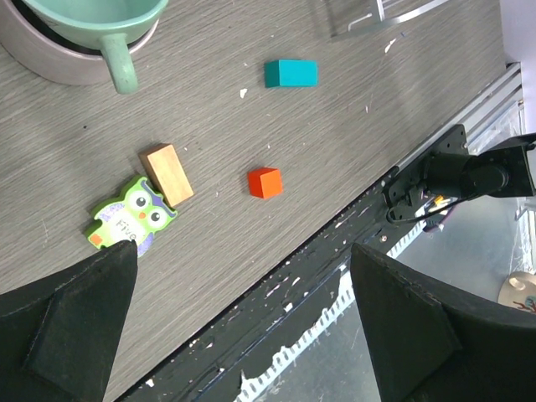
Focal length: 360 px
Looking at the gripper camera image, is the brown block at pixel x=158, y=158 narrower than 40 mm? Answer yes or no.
Yes

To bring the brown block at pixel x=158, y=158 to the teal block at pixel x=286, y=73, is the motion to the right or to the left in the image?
right

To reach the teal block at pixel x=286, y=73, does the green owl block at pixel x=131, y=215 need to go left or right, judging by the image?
right

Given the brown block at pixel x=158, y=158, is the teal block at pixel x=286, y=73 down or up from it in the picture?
up

